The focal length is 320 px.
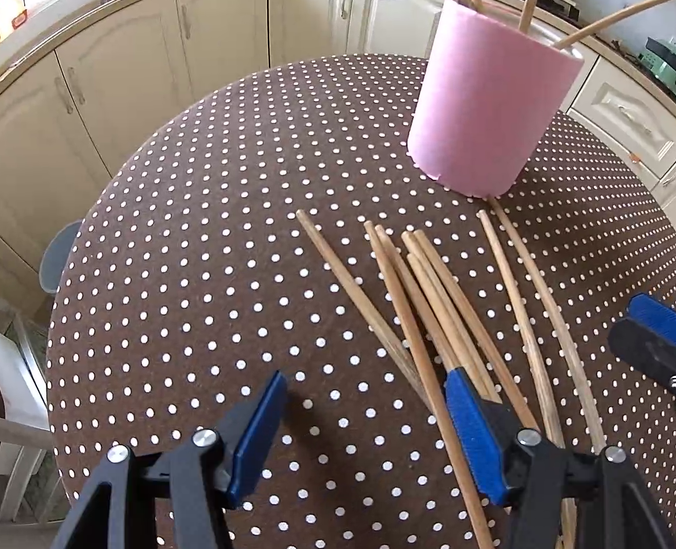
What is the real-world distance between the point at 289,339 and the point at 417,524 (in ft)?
0.333

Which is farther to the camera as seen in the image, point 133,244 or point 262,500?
point 133,244

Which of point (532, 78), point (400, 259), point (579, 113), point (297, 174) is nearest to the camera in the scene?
point (532, 78)

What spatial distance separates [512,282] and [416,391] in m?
0.080

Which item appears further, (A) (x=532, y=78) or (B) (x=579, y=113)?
(B) (x=579, y=113)

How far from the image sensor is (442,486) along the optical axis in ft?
0.356

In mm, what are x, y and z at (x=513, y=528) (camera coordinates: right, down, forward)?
(30, 44, 35)

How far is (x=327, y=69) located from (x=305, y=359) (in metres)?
0.265

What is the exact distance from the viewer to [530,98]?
0.372ft

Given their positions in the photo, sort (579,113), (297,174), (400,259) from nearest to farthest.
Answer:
(400,259) → (297,174) → (579,113)

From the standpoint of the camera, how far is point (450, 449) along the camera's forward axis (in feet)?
0.379

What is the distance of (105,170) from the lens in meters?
0.790

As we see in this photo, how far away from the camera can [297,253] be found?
16.2 centimetres

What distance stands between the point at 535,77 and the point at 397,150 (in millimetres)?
113

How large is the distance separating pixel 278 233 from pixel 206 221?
0.045 m

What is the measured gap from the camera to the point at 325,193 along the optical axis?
0.593 ft

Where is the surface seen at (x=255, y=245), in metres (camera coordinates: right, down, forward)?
(-0.043, -0.015, 0.162)

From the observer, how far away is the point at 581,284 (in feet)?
0.528

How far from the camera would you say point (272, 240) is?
0.165 m

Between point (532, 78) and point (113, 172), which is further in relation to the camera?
point (113, 172)

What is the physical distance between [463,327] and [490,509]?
90 millimetres

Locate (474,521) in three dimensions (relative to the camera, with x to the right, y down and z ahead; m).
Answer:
(0.058, 0.108, 0.098)

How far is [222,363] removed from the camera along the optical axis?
0.434ft
